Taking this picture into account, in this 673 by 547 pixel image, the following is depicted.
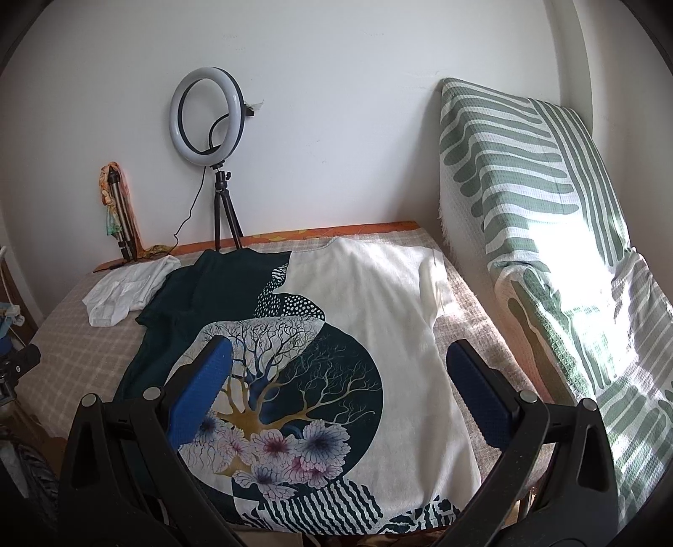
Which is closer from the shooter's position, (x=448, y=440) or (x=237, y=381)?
(x=448, y=440)

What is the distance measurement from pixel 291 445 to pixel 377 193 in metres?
0.623

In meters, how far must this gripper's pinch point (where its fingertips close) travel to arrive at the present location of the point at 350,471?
0.172

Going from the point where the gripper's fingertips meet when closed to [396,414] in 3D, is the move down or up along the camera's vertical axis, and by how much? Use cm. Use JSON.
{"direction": "down", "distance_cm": 12.9}

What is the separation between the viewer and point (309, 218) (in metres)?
0.703

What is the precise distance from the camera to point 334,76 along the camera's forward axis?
50.7cm

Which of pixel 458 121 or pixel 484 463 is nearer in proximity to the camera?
pixel 484 463

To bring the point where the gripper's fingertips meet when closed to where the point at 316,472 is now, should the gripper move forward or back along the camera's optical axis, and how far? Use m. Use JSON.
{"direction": "forward", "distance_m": 0.062}

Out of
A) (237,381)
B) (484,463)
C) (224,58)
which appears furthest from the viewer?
(224,58)

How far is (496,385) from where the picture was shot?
72 mm

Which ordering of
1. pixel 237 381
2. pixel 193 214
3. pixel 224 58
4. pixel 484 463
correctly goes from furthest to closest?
1. pixel 193 214
2. pixel 224 58
3. pixel 237 381
4. pixel 484 463

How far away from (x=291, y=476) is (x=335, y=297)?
29.5cm

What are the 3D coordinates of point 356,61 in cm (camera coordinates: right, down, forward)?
(4.7, -50.0, 48.4)

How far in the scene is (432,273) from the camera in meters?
0.459

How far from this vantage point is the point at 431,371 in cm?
30.2

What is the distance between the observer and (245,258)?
562mm

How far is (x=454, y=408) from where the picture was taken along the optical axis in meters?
0.246

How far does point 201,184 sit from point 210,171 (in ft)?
0.162

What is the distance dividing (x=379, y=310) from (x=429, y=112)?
21.14 inches

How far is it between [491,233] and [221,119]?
0.668 meters

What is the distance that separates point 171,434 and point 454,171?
690mm

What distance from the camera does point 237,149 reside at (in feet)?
1.912

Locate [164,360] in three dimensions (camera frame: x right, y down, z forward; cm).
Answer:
(-26.8, 14.6, 31.8)

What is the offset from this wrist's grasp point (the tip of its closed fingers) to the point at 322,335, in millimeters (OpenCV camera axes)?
(-22, 64, 238)

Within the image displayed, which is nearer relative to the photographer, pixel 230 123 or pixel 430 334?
pixel 430 334

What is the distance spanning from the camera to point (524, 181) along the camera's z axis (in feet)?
1.533

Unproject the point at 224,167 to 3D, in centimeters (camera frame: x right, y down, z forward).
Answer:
(-29.6, -26.3, 60.2)
